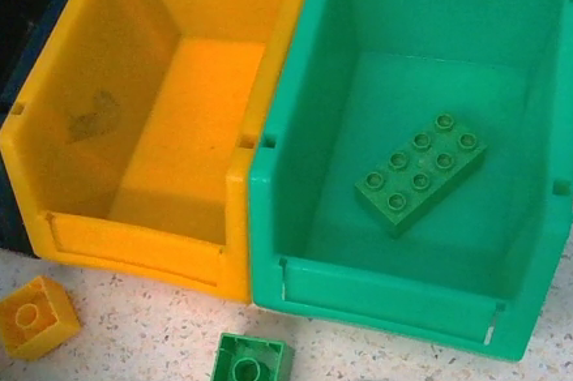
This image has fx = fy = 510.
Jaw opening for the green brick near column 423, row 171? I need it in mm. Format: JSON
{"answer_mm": 33}
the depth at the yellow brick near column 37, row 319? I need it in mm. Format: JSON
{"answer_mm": 262}
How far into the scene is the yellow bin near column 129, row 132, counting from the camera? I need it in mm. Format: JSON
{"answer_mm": 300}
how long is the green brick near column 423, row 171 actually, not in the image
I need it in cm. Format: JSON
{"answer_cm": 6.4}
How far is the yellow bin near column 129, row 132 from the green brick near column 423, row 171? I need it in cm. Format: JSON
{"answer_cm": 17.3}
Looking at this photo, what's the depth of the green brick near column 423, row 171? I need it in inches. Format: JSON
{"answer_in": 10.0}
